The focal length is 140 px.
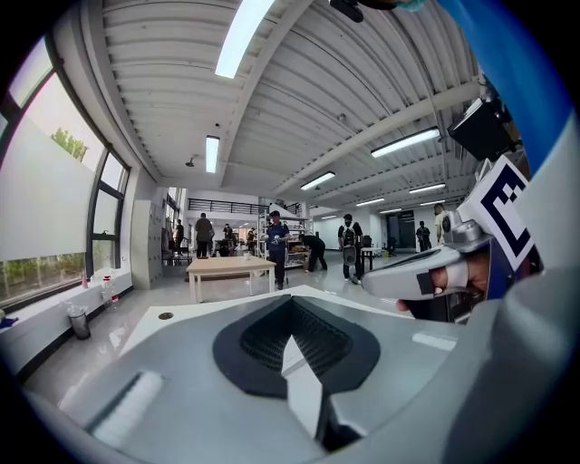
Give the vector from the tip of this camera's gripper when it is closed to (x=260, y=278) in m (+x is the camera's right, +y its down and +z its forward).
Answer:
(-0.822, 1.236, 3.370)

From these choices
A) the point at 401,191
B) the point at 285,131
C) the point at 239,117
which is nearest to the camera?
the point at 239,117

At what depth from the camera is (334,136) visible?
216.9cm

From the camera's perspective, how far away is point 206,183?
3.619 m

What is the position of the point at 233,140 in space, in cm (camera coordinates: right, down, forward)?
(-94.4, -147.3, 191.0)

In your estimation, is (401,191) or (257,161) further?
(401,191)

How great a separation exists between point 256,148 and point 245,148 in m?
0.225

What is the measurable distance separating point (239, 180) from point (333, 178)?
2.913 meters

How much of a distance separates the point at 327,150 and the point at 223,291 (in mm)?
3622

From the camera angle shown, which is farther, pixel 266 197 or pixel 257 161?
pixel 266 197

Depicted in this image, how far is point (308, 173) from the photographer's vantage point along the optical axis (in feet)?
10.990

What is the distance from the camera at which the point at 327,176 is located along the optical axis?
308.5 centimetres

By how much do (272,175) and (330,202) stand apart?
2835mm

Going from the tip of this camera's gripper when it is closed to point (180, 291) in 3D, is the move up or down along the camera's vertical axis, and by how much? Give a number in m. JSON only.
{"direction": "down", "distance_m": 1.187}

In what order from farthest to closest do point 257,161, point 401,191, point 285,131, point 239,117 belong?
1. point 401,191
2. point 257,161
3. point 285,131
4. point 239,117

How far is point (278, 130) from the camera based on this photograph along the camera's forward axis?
6.702 ft

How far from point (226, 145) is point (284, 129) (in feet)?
3.585

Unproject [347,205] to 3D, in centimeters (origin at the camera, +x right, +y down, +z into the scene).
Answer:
(240.9, -106.9, 560.0)

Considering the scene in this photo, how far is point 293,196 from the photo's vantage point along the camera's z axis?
5113mm

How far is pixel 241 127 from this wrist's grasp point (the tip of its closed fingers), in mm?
2674

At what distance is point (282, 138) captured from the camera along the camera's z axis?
2.266m

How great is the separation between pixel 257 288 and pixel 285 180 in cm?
316.6

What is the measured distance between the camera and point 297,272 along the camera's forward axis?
4191mm

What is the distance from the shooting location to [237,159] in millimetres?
2907

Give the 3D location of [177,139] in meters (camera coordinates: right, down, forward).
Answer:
(-2.135, -1.708, 1.841)

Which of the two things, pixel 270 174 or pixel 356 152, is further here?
pixel 270 174

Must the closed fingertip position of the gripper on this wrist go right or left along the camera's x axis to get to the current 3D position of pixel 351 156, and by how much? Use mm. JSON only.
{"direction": "right", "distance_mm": 1367}
